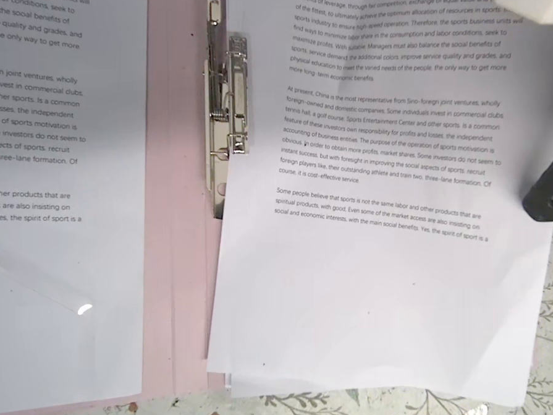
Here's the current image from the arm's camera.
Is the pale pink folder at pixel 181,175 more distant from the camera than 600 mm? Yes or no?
No
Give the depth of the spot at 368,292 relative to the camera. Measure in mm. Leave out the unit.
280
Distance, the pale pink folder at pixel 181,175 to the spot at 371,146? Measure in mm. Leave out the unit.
128
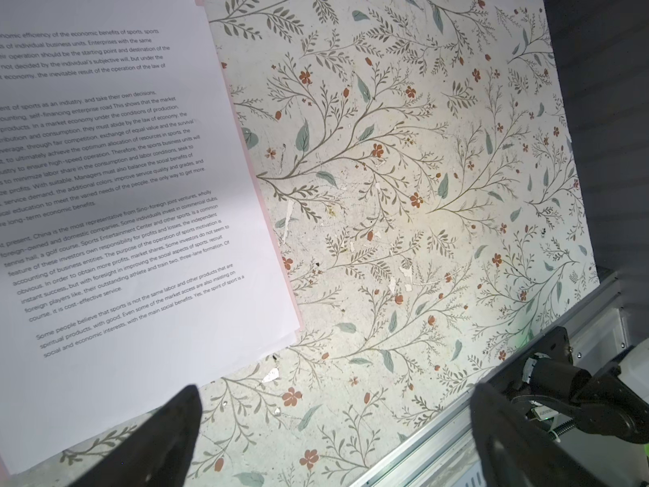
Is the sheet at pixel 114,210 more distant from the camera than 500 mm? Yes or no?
No
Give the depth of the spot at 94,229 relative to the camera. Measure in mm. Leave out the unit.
216
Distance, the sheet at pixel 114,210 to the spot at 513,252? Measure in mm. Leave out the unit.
488
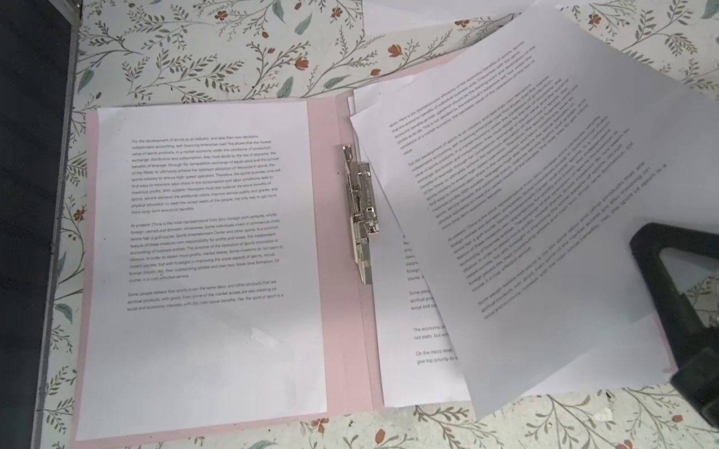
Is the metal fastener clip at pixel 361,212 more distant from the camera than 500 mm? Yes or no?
No
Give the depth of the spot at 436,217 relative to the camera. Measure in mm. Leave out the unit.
366
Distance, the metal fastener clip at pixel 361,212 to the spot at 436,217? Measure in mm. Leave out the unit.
72
